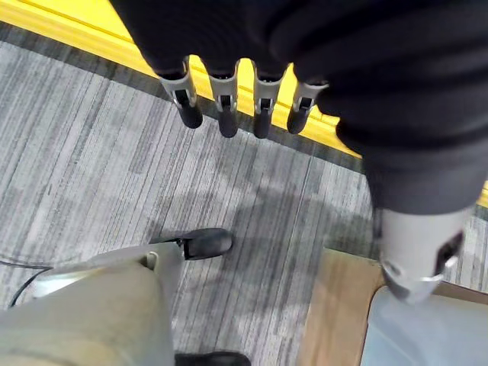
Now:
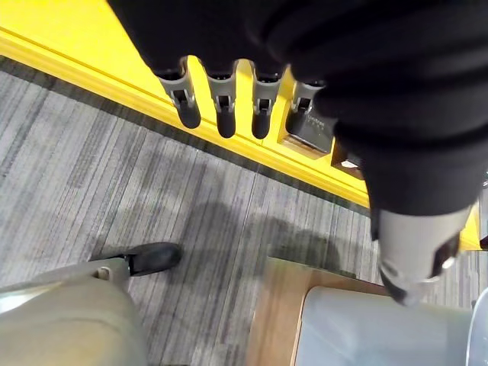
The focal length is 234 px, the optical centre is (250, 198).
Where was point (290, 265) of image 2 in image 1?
[351, 259]
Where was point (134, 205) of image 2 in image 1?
[189, 190]
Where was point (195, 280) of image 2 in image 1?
[247, 268]
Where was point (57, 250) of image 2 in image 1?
[122, 232]
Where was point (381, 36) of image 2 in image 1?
on the gripper
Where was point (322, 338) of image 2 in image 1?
[393, 344]
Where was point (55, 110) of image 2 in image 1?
[116, 100]
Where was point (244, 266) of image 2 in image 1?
[298, 256]
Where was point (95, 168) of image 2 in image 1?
[153, 154]
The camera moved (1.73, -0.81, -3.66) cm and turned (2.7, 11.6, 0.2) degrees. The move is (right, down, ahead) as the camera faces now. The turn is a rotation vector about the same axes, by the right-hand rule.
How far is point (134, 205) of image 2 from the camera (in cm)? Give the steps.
Same point in image 1: (189, 190)
Lens distortion: small
With the camera's turn undone = (189, 190) rotated by (-2.7, -11.6, -0.2) degrees = (135, 201)
Shift in y = 201 − 205 = -4 px, too small to triangulate
Estimated depth ≈ 55.0 cm
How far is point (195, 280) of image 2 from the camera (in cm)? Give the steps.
Same point in image 1: (247, 268)
Lens distortion: small
With the camera's turn undone = (247, 268) rotated by (-2.7, -11.6, -0.2) degrees = (199, 282)
Shift in x = 199 − 195 = 4 px, too small to triangulate
Estimated depth ≈ 58.1 cm
